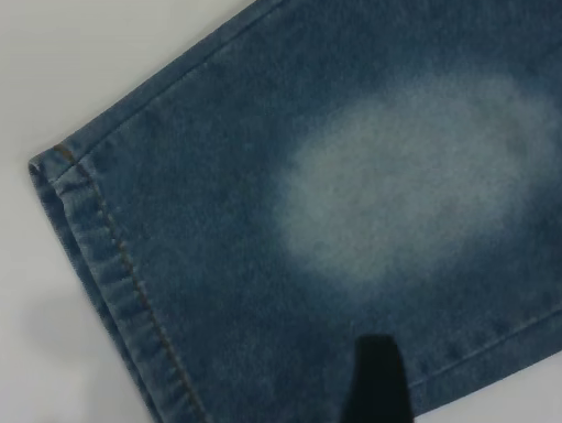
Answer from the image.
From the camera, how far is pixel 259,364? Roughly 10.8 inches from the viewpoint.
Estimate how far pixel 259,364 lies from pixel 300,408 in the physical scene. Roughly 1.0 inches.
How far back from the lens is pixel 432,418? Pixel 432,418 sits about 11.6 inches away.
